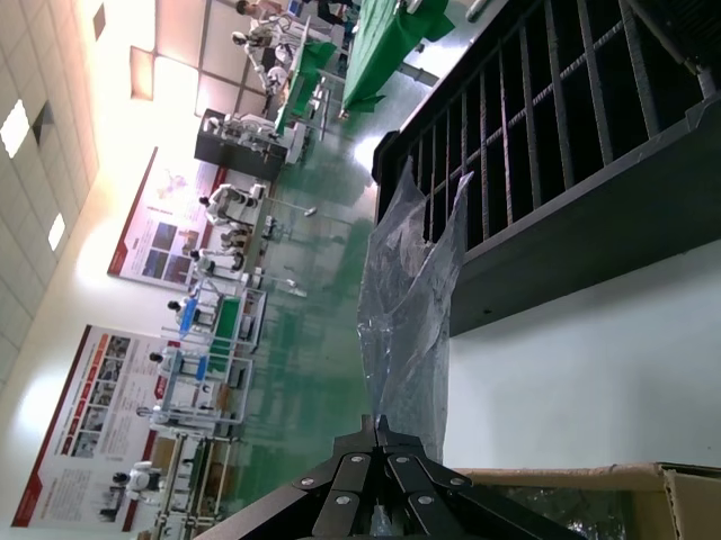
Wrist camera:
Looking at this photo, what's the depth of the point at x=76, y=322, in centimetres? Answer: 706.3 cm
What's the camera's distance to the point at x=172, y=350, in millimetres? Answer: 6504 mm
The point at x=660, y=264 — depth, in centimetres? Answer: 43.1 cm
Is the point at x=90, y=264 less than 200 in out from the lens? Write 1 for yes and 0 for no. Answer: 0
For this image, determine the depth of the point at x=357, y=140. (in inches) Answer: 182.8 in
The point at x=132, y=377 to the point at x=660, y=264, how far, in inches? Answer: 315.6 in
